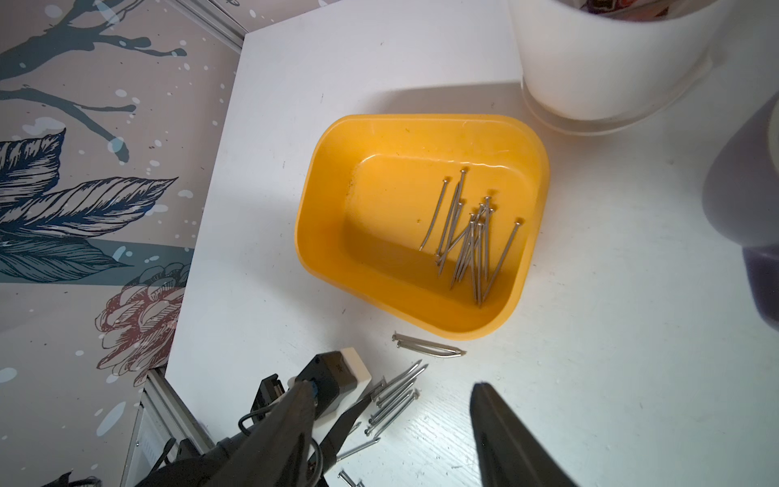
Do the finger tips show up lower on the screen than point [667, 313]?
yes
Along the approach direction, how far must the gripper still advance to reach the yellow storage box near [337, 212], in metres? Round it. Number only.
0.27
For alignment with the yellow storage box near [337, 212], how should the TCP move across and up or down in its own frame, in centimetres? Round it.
left 7; down 4
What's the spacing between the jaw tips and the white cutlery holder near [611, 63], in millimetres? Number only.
197
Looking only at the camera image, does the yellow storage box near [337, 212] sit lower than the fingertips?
no
